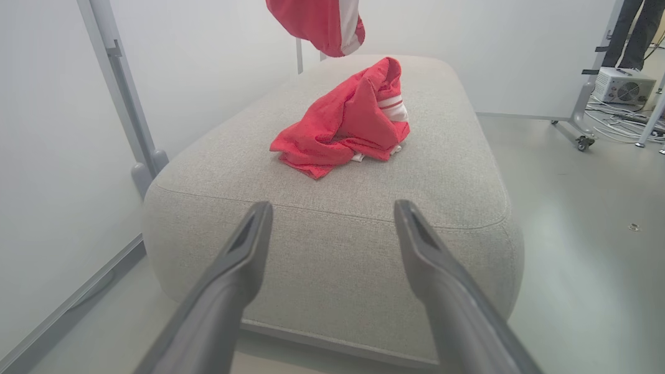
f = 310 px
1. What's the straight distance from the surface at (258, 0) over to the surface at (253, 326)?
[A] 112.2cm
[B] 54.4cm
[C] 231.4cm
A
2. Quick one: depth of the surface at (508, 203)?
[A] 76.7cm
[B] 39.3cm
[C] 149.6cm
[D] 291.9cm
B
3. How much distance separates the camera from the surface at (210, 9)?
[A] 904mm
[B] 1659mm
A
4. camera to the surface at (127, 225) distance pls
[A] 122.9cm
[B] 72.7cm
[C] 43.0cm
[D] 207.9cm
B
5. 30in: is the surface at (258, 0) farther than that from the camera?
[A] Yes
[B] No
A
